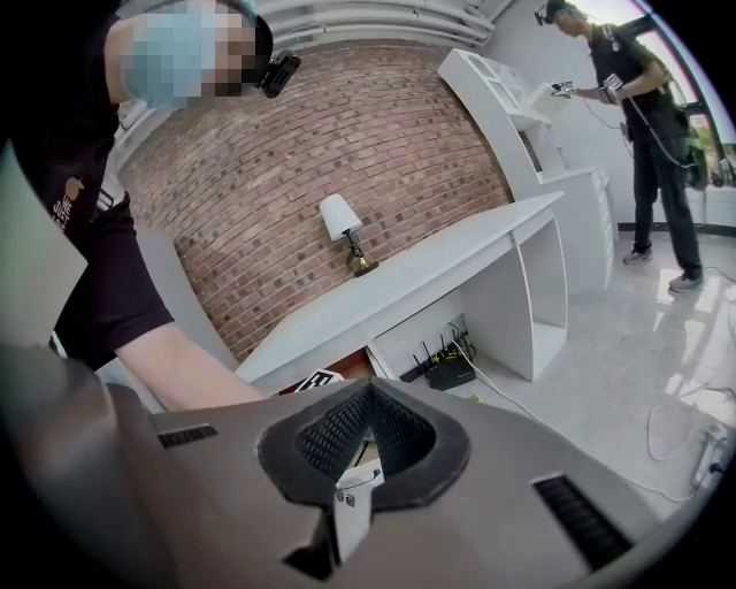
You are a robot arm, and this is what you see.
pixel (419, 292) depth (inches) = 13
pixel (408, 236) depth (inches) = 37
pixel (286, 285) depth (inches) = 34
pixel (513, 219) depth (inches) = 16
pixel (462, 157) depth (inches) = 37
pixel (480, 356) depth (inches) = 36
